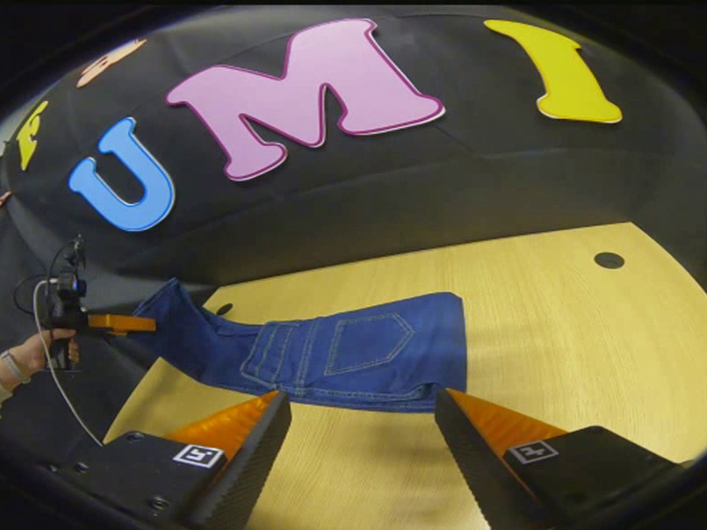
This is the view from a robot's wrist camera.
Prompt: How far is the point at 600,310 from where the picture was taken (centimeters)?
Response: Somewhere near 30.6 centimeters.

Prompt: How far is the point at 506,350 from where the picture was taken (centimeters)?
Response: Somewhere near 32.3 centimeters.

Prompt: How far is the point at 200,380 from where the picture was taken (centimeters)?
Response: Somewhere near 50.2 centimeters.

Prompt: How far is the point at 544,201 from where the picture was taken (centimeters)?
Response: Somewhere near 45.5 centimeters.

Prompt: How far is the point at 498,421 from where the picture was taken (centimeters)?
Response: Somewhere near 9.4 centimeters.

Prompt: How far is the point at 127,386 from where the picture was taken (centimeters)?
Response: Somewhere near 93.2 centimeters.

